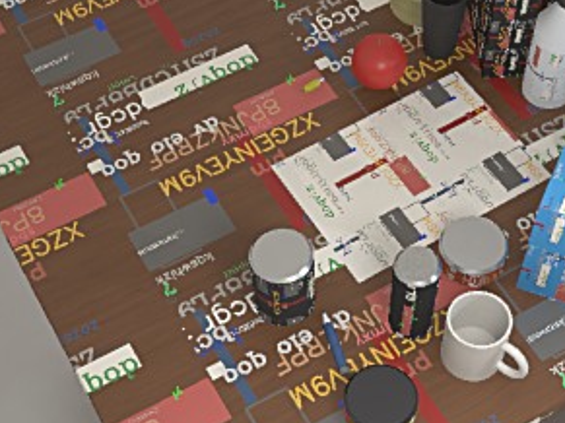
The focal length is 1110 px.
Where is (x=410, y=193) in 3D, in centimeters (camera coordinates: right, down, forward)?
(16.5, -2.4, 143.6)

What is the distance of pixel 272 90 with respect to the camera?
1540 mm

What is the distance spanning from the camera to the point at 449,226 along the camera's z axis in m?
1.364

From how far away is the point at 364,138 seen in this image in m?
1.487

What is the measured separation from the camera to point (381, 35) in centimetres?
149.9

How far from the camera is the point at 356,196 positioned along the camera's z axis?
4.710 feet

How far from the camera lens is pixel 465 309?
1280mm

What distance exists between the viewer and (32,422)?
2.044 meters

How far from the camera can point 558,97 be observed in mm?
1487

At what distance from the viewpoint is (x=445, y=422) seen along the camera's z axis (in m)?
1.256
